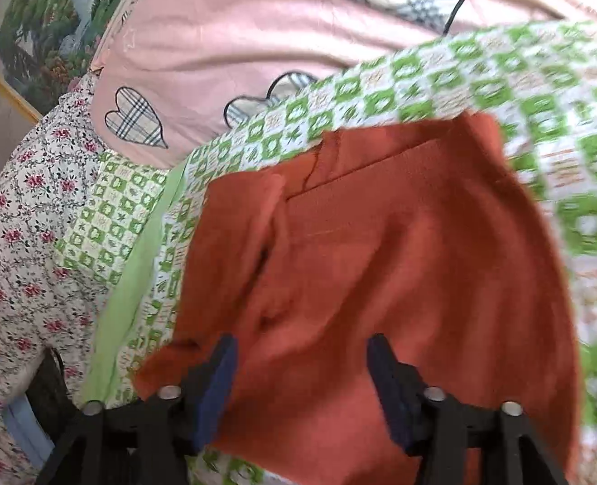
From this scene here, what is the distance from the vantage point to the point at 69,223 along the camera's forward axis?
22.19 inches

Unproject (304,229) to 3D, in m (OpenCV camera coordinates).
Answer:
(0.005, -0.011, 0.248)

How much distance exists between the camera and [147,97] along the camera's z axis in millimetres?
443

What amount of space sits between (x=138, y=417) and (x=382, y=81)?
36.3cm

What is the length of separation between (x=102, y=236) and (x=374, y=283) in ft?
2.241

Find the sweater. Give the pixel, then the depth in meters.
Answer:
(417, 263), 0.170 meters

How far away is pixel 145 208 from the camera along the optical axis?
2.087 feet

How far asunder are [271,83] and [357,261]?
13.25 inches

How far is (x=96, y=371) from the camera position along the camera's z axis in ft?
1.404

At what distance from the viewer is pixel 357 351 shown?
0.154m

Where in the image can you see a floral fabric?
[9,250]

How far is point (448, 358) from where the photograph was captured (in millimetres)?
122

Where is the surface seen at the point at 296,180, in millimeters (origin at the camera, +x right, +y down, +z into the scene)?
(-3, -66, 292)

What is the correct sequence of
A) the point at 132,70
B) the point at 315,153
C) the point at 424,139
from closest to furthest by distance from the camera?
1. the point at 424,139
2. the point at 315,153
3. the point at 132,70

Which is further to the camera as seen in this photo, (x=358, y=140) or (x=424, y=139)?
(x=358, y=140)

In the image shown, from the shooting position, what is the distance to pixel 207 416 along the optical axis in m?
0.069

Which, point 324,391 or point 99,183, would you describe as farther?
point 99,183

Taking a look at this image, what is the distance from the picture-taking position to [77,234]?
21.70 inches

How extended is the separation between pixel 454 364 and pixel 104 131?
84.0 cm
